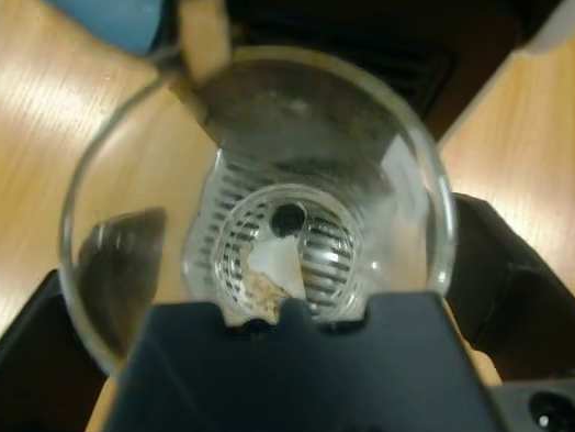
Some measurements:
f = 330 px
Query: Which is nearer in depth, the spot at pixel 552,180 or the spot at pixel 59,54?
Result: The spot at pixel 552,180 is closer.
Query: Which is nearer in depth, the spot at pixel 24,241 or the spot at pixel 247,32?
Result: The spot at pixel 247,32 is closer.
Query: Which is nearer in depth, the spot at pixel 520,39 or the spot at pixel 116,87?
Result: The spot at pixel 520,39 is closer.
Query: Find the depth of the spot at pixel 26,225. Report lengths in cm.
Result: Looks like 18.5cm.
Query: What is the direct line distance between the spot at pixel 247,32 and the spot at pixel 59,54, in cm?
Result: About 20.8cm.
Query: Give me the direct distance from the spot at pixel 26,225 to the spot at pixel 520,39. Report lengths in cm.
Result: 23.0cm
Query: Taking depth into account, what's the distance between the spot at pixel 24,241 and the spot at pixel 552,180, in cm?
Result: Straight line: 28.4cm.
